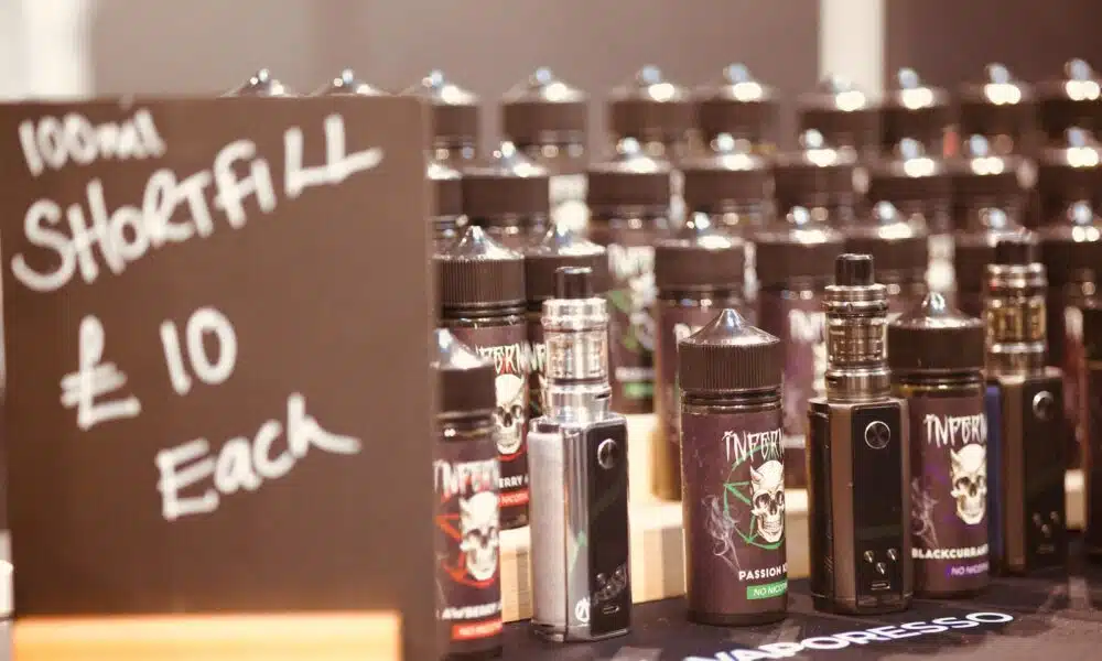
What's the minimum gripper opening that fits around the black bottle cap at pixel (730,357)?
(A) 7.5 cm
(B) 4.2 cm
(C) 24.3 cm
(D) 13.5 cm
B
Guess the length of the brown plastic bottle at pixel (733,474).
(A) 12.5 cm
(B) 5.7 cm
A
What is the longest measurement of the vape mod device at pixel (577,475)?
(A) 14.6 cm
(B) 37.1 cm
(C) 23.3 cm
A
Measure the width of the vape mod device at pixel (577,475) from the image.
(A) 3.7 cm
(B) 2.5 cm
A
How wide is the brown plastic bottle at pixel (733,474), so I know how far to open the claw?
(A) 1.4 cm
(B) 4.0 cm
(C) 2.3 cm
B
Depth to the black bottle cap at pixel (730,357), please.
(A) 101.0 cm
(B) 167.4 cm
A
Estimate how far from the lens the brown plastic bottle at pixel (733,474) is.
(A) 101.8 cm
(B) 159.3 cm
A
